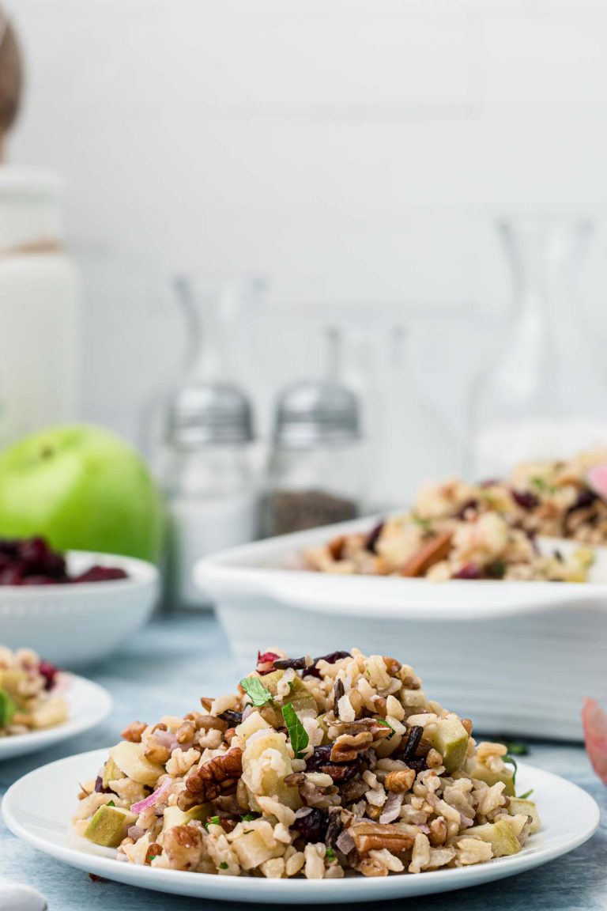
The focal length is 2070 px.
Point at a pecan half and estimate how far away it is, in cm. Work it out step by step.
Location: (379, 837)
Endpoints: (349, 833), (412, 842)
Span in the image = sqrt((412 - 349)^2 + (842 - 833)^2) = 64 px
Real span ≈ 1.7 cm
Depth = focal length * real span / span in the image = 2070 * 1.7 / 64 = 55.0 cm
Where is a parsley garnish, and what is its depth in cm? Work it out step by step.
Location: (295, 731)
Endpoints: (287, 703), (302, 758)
Span in the image = sqrt((302 - 287)^2 + (758 - 703)^2) = 57 px
Real span ≈ 1.6 cm
Depth = focal length * real span / span in the image = 2070 * 1.6 / 57 = 58.1 cm
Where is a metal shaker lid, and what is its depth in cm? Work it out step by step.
Location: (209, 415)
Endpoints: (167, 420), (252, 412)
Span in the image = sqrt((252 - 167)^2 + (420 - 412)^2) = 85 px
Real span ≈ 4.4 cm
Depth = focal length * real span / span in the image = 2070 * 4.4 / 85 = 107.2 cm
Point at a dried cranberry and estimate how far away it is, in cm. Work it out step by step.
Location: (100, 575)
Endpoints: (72, 580), (125, 572)
Span in the image = sqrt((125 - 72)^2 + (580 - 572)^2) = 54 px
Real span ≈ 2.3 cm
Depth = focal length * real span / span in the image = 2070 * 2.3 / 54 = 88.2 cm
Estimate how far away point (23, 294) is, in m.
1.093
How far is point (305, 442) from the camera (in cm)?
102.0
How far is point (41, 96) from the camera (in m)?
1.288
